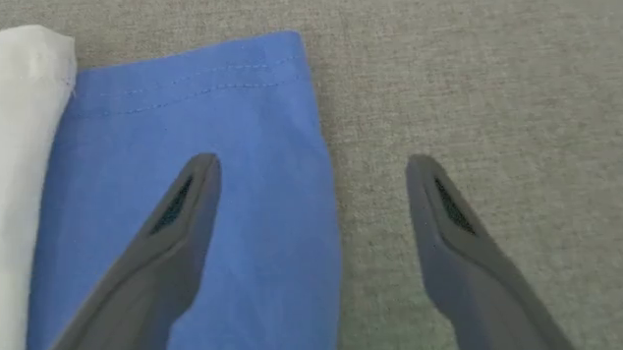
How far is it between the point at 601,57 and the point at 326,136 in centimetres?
10.3

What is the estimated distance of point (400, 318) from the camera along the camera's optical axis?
137 mm

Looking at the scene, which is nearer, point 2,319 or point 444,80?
point 2,319

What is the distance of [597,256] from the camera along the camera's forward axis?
0.14 meters

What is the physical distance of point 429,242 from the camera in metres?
0.09

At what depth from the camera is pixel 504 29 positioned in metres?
0.17

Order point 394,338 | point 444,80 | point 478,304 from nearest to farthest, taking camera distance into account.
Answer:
point 478,304 → point 394,338 → point 444,80

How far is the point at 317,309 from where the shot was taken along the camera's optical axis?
0.13m

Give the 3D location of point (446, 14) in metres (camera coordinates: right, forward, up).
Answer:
(0.051, 0.177, 0.061)

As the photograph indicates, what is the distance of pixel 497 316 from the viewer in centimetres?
7.1

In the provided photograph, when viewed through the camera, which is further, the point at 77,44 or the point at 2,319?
the point at 77,44

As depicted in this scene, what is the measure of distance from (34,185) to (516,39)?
0.17 m

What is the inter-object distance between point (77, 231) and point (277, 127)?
6.7 centimetres

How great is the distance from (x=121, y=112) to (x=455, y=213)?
0.390 ft

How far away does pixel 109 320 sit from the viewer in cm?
7.2

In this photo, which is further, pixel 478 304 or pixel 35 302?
pixel 35 302

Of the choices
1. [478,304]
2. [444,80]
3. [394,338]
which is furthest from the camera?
[444,80]

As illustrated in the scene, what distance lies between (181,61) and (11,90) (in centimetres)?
5.6

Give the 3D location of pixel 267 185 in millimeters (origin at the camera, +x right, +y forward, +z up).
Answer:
(-13, 147, -3)

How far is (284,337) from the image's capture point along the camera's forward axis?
13.1 centimetres

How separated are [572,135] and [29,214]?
0.17 meters

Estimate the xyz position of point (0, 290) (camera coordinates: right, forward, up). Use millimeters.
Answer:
(-87, 139, -32)

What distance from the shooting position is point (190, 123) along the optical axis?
0.518 ft
